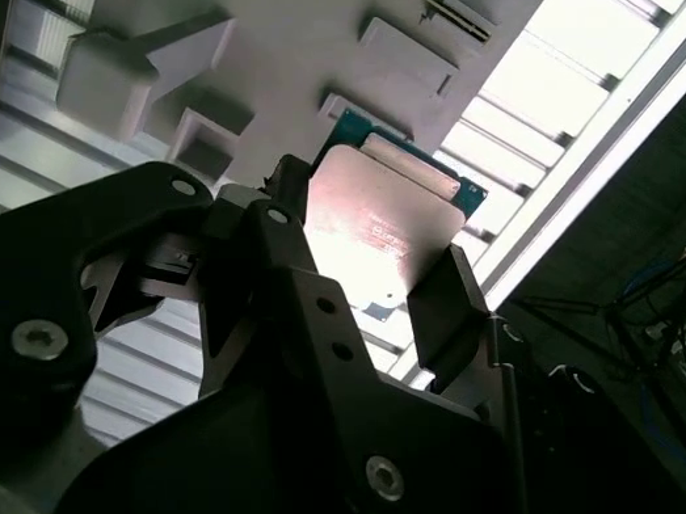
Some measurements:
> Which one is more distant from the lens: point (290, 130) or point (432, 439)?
Point (290, 130)
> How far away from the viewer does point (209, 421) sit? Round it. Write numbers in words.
Three inches
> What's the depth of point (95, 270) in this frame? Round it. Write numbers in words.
Three inches
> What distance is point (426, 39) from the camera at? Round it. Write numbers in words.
Twelve inches
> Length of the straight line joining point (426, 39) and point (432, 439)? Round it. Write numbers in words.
Ten inches
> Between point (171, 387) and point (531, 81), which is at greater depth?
Point (171, 387)
